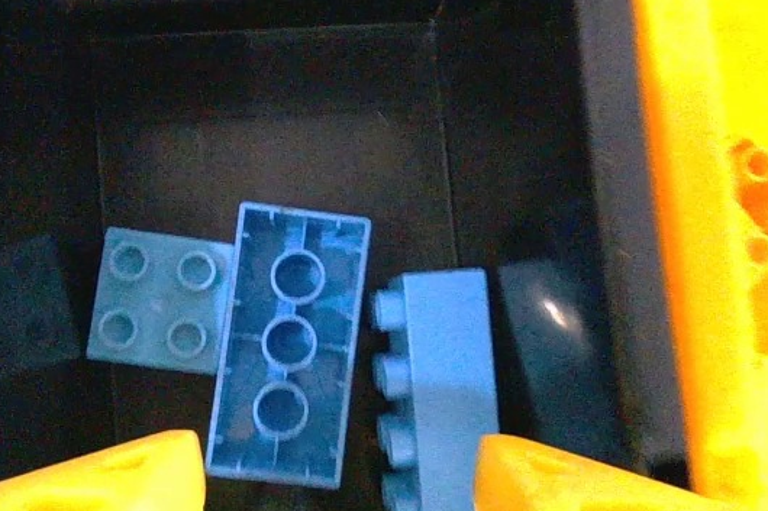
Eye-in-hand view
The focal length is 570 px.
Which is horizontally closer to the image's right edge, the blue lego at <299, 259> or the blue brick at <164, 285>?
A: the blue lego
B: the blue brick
A
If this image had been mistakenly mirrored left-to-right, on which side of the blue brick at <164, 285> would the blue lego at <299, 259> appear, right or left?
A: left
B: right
A
